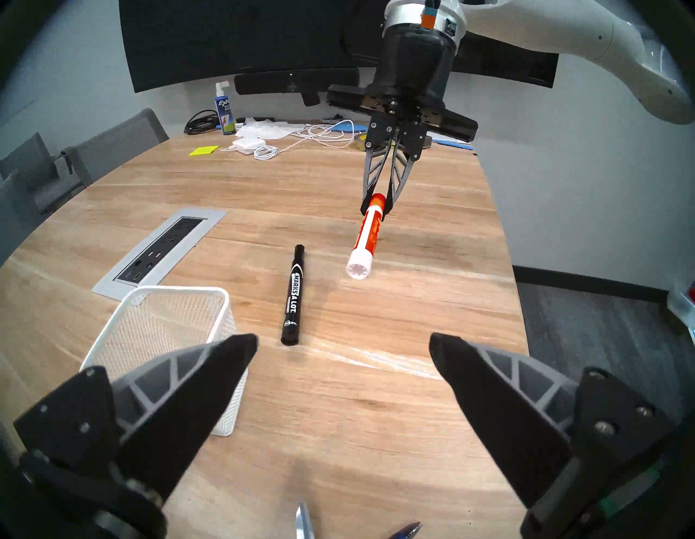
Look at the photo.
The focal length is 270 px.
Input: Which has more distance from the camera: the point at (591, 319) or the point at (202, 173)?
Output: point at (591, 319)
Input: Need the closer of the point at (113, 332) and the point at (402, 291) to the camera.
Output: point at (113, 332)
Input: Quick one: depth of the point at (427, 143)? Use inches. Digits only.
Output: 29.8
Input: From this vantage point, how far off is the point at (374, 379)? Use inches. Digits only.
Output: 10.2
